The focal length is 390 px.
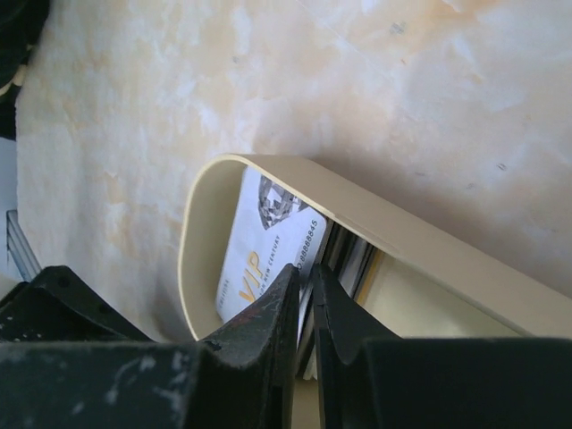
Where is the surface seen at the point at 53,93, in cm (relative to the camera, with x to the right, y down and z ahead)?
(-25.6, -13.4, 44.6)

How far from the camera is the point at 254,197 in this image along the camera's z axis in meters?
0.17

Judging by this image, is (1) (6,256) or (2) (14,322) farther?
(1) (6,256)

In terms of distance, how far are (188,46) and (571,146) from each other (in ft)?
0.72

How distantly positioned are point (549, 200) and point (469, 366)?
0.11 meters

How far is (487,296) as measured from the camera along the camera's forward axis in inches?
3.79

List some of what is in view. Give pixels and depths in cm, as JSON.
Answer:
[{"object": "credit cards", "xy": [269, 238], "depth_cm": 16.3}, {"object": "tray", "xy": [438, 247], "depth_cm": 11.8}]

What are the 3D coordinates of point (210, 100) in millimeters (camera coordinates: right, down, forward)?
(-45, -68, 236)

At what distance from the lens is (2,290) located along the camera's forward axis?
253 mm

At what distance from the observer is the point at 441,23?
13.2cm

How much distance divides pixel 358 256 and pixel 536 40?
0.318 ft

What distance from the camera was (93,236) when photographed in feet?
1.35

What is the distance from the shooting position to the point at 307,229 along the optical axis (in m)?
0.14

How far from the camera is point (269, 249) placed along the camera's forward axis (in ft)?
0.54

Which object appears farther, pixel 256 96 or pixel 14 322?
pixel 14 322

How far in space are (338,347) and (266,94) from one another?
0.515ft

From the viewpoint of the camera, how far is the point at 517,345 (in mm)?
32

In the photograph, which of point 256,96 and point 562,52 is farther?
point 256,96
